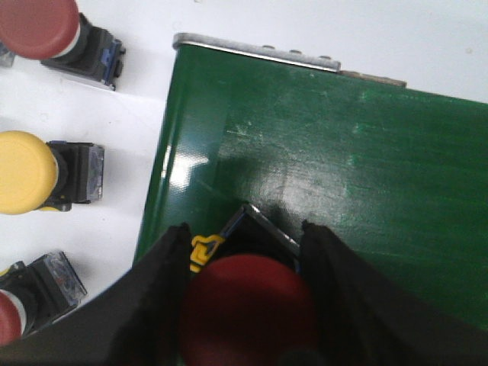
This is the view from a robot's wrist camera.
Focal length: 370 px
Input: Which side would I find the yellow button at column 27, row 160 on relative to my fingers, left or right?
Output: left
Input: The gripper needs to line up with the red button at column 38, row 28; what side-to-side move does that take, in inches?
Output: 3.7 to the left
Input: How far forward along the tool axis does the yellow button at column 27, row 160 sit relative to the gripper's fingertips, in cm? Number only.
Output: 6.5
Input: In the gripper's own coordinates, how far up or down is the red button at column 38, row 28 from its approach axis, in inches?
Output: 2.8 up
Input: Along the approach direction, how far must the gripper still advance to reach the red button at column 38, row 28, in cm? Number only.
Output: 8.9
